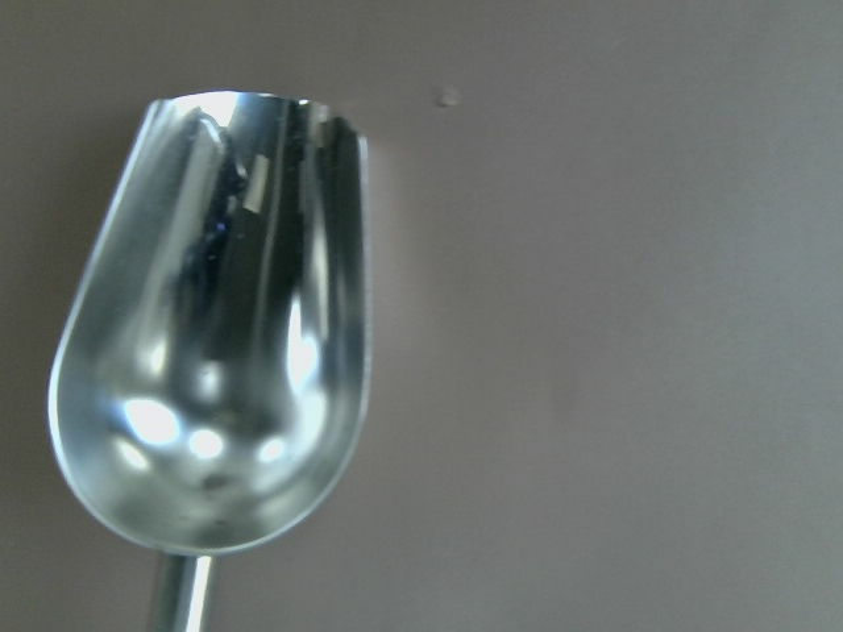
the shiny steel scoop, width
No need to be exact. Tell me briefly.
The real width of the shiny steel scoop is roughly 9 cm.
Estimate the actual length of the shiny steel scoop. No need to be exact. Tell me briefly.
Along its longest axis, the shiny steel scoop measures 15 cm.
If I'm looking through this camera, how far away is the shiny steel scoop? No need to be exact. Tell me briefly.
The range from the camera to the shiny steel scoop is 20 cm.
